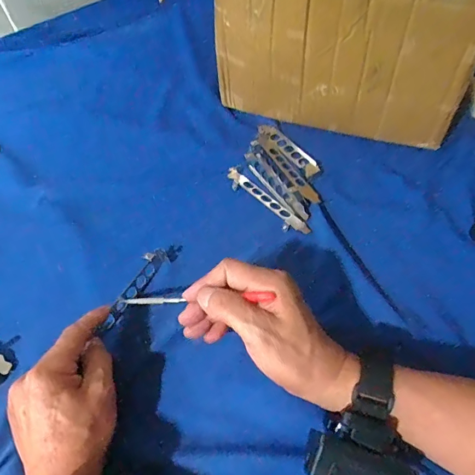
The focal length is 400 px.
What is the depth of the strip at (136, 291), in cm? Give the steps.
Opposite edges: (164, 249), (96, 333)
Physical size ≈ 10.9 cm
Apparent size = √((164 - 96)² + (333 - 249)²) = 108 px
Depth = focal length × physical size / apparent size = 400 × 10.9 / 108 = 40.4 cm
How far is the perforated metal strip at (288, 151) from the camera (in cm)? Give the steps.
Opposite edges: (258, 126), (317, 173)
Physical size ≈ 9.4 cm
Apparent size = √((317 - 258)² + (173 - 126)²) = 75 px
Depth = focal length × physical size / apparent size = 400 × 9.4 / 75 = 50.1 cm
